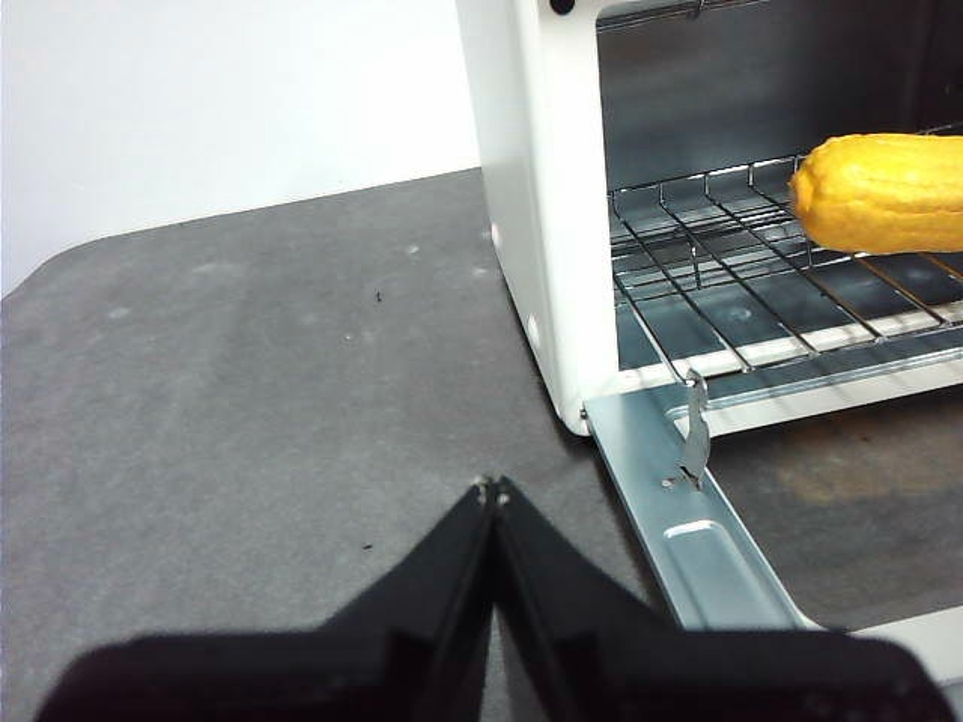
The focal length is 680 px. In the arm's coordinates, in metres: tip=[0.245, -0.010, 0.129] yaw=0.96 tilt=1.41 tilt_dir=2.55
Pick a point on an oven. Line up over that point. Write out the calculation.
Oven: pixel (647, 128)
Going straight down, the gripper lands: below the image
Offset right in the image ~ 0.097 m
Offset up in the image ~ 0.363 m
Image right, in the arm's axes = (cos(yaw), sin(yaw)) = (cos(0.96), sin(0.96)) = (0.574, 0.819)
Image up, in the arm's axes = (-sin(yaw), cos(yaw)) = (-0.819, 0.574)
Move = offset right * image right + offset up * image up = 0.097 * (0.574, 0.819) + 0.363 * (-0.819, 0.574) = (-0.242, 0.288) m
New position = tip + move = (0.245, -0.010) + (-0.242, 0.288) = (0.003, 0.278) m
Length of the move = sqrt((-0.242)**2 + 0.288**2) = 0.376 m
Already lined up (within 0.02 m)? 0.376 >= 0.02, so no
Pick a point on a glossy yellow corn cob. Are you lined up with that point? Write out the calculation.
Glossy yellow corn cob: pixel (884, 191)
Going straight down, the gripper lands: below the image
Offset right in the image ~ 0.142 m
Offset up in the image ~ 0.154 m
Image right, in the arm's axes = (cos(yaw), sin(yaw)) = (cos(0.96), sin(0.96)) = (0.574, 0.819)
Image up, in the arm's axes = (-sin(yaw), cos(yaw)) = (-0.819, 0.574)
Move = offset right * image right + offset up * image up = 0.142 * (0.574, 0.819) + 0.154 * (-0.819, 0.574) = (-0.045, 0.205) m
New position = tip + move = (0.245, -0.010) + (-0.045, 0.205) = (0.200, 0.195) m
Length of the move = sqrt((-0.045)**2 + 0.205**2) = 0.210 m
Lined up (within 0.02 m)? 0.210 >= 0.02, so no
